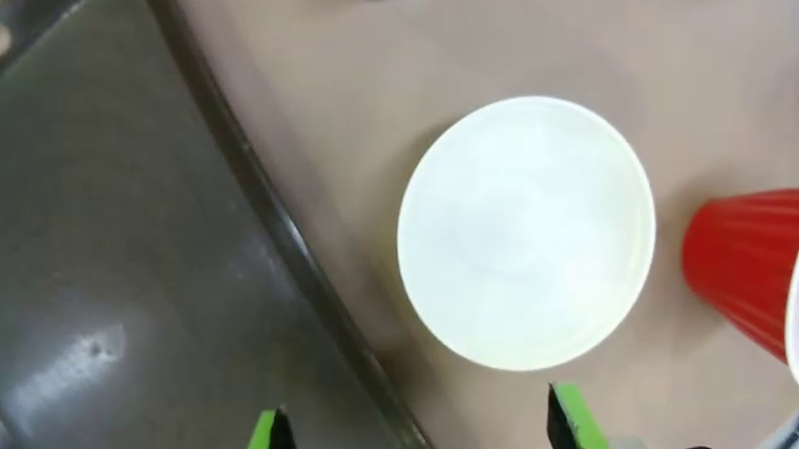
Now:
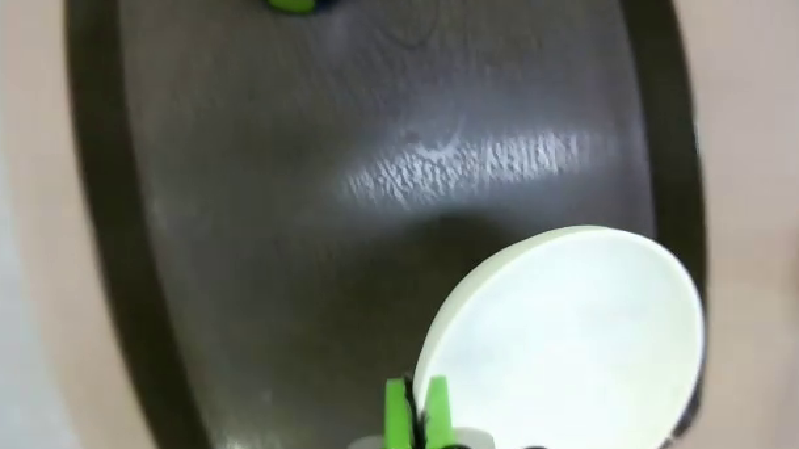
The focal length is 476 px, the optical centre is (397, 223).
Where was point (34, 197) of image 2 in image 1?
out of view
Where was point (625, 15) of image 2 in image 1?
[223, 154]
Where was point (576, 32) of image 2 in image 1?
[178, 204]
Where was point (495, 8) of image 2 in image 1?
[108, 222]
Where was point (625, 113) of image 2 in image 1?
[256, 258]
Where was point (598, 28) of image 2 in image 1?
[199, 187]
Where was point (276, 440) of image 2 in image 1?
out of view
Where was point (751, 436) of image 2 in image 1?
out of view
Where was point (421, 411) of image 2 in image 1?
on the gripper
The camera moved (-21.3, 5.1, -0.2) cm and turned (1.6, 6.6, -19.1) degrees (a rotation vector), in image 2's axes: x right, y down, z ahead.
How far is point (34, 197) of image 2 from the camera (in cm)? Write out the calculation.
Same point in image 1: out of view, so can't triangulate
Depth ≈ 18.1 cm
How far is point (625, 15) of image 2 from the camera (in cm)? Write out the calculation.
Same point in image 1: (223, 154)
Lens distortion: too large to triangulate
Depth ≈ 21.3 cm
